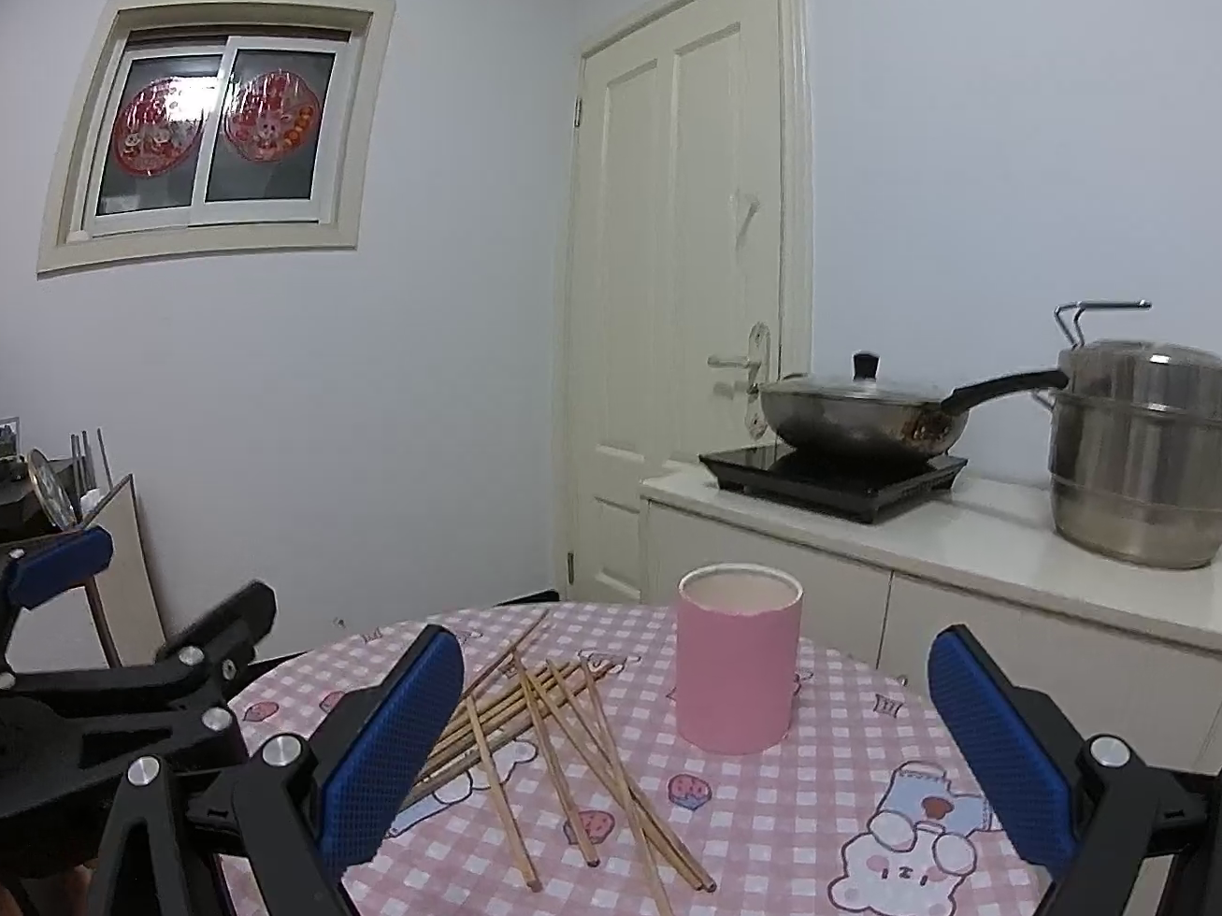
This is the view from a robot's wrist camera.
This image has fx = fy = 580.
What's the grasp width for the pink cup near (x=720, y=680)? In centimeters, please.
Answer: 7.5 cm
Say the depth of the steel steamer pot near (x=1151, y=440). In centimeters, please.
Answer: 45.9 cm
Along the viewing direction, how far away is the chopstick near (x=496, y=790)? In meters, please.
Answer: 0.289 m
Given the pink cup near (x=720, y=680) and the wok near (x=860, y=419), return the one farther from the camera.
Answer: The wok
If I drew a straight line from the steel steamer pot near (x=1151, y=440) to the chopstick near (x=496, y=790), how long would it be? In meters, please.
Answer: 0.649 m
